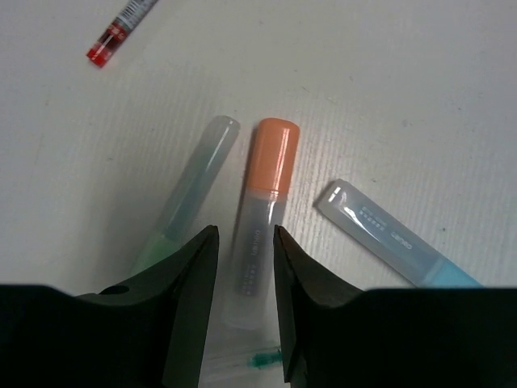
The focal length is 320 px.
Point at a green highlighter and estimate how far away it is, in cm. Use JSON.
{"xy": [191, 190], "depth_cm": 17.7}
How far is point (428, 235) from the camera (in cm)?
19.4
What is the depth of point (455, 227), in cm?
19.6
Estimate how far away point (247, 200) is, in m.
0.18
